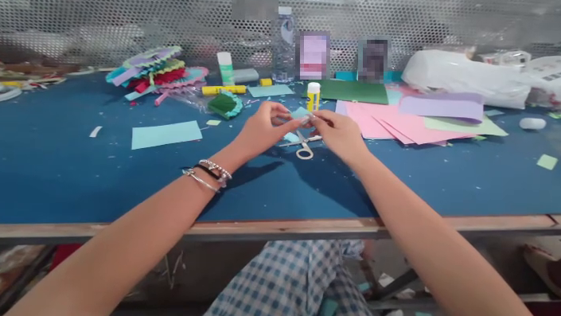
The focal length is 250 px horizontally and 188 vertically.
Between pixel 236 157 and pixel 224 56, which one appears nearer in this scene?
pixel 236 157

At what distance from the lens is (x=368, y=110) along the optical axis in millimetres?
537

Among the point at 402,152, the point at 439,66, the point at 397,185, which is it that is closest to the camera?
the point at 397,185

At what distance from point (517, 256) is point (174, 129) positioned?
5.099 feet

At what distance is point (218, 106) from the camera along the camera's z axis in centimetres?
51.6

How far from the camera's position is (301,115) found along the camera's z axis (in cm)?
37.2

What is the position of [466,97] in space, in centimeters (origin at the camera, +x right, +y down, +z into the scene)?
(44.3, -19.0, 53.7)

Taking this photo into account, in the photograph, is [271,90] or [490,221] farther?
[271,90]

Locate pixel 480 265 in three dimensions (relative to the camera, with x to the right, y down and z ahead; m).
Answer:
(0.185, 0.131, 0.234)

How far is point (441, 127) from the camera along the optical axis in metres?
0.468

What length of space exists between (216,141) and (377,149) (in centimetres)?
28.2

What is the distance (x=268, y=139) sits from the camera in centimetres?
34.5

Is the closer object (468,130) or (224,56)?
(468,130)

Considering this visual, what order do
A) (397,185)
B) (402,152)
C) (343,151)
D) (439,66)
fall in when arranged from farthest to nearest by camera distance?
(439,66), (402,152), (343,151), (397,185)

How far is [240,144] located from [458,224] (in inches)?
12.33

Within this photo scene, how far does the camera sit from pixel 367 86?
64.0 centimetres

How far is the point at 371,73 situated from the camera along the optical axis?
2.176 feet

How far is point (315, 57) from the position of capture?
0.653 metres

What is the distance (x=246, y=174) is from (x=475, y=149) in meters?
0.410

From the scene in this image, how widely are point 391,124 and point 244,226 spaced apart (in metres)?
0.371

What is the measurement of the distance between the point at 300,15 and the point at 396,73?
1.153 ft

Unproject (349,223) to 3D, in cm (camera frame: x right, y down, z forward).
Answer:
(8.5, 10.4, 31.6)

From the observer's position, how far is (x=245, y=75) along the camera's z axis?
656 mm
